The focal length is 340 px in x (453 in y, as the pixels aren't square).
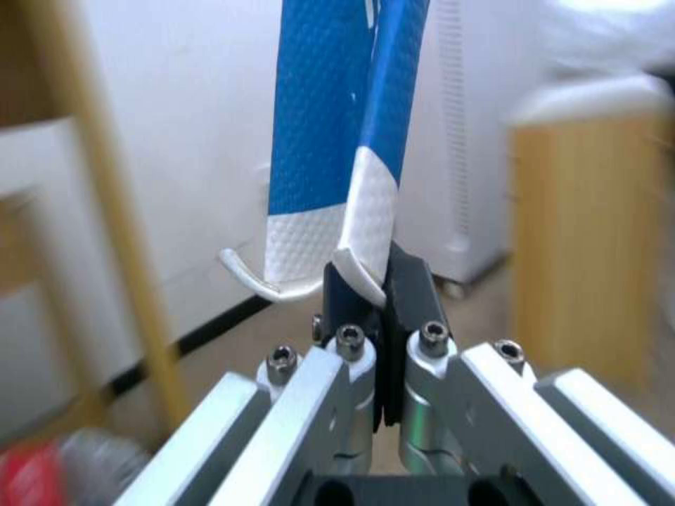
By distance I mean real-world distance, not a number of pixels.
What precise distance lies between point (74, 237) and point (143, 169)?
222 mm

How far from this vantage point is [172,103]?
1021 millimetres

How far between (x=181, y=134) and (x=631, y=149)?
1.09 m

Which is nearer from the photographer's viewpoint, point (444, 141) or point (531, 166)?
point (531, 166)

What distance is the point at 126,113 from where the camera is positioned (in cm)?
94.8

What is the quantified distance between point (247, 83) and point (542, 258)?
969 mm

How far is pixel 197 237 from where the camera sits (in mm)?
1106

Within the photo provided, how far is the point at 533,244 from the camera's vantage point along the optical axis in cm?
69.5

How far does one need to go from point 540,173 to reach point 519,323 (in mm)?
258

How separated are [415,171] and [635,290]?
22.37 inches

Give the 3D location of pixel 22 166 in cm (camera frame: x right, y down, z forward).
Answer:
(-77.9, -15.3, 84.2)

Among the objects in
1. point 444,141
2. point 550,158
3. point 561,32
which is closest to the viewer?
point 550,158

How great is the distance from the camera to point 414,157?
101.9 cm

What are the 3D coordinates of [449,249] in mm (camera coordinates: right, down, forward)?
(330, 0, 1006)

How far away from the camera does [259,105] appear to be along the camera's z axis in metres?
1.20

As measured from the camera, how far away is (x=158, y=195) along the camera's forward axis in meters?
1.02

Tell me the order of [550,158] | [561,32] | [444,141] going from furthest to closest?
[561,32] > [444,141] > [550,158]

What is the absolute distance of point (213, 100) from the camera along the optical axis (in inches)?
43.18

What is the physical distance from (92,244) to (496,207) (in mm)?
1197

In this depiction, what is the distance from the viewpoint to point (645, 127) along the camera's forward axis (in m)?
0.55

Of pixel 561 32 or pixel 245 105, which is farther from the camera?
pixel 561 32

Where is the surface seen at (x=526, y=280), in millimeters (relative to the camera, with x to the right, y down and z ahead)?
(403, 50, 725)
